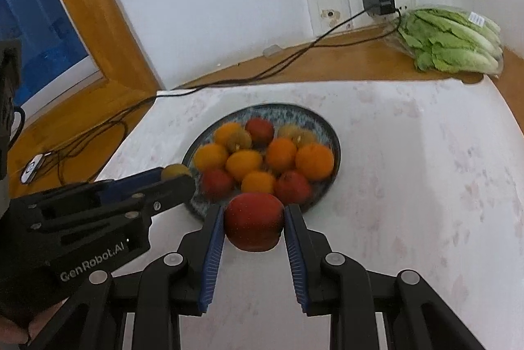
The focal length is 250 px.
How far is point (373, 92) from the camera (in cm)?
31.2
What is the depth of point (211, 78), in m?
0.47
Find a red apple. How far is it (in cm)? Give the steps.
Position in the image: (254, 220)
Opposite edges: (253, 192), (253, 252)
Span in pixels = 252 − 192 = 60 px
Actual span ≈ 2.9 cm
Distance from the camera = focal length × actual span / span in pixels = 250 × 2.9 / 60 = 12.1 cm
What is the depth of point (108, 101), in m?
0.46
